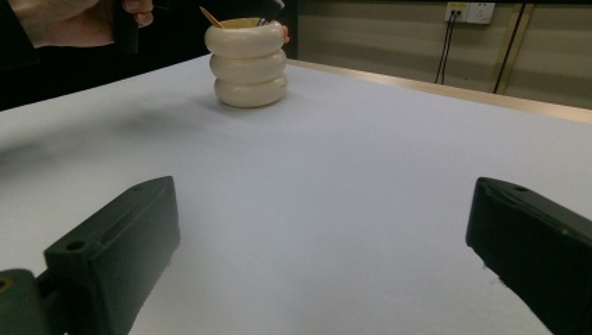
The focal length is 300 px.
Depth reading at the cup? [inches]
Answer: It's 14.5 inches away.
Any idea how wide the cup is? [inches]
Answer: 3.7 inches wide.
